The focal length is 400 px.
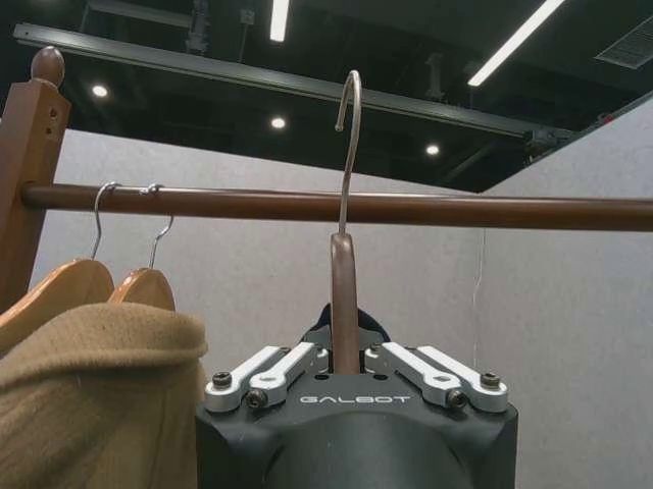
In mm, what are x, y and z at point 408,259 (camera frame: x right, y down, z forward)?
(442, 61, 2055)

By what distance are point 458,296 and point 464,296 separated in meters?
0.031

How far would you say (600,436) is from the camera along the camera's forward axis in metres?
0.998

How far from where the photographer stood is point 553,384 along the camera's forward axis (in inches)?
40.71

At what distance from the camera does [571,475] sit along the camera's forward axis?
0.987 meters

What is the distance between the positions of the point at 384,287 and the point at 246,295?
0.680 metres

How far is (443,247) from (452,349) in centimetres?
53.6

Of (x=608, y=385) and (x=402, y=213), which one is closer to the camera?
(x=402, y=213)

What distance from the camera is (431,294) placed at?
80.21 inches

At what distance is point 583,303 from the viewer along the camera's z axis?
1006 millimetres

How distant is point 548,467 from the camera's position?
0.961 meters

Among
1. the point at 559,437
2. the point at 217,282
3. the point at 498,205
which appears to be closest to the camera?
the point at 498,205

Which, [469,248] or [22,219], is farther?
[469,248]

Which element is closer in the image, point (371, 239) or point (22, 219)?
point (22, 219)

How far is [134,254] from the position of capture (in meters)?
1.791

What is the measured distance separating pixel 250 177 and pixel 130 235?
67.8cm

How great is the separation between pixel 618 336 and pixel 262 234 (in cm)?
142.7

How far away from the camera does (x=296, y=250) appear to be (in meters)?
1.971

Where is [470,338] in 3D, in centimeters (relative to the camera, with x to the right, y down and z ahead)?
(70.0, 43.2, 188.1)

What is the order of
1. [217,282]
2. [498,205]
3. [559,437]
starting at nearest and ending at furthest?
[498,205] < [559,437] < [217,282]

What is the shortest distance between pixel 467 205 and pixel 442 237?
185.6cm

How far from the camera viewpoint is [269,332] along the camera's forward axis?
187.0 cm

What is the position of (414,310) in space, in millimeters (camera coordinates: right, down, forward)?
(463, 316, 2007)
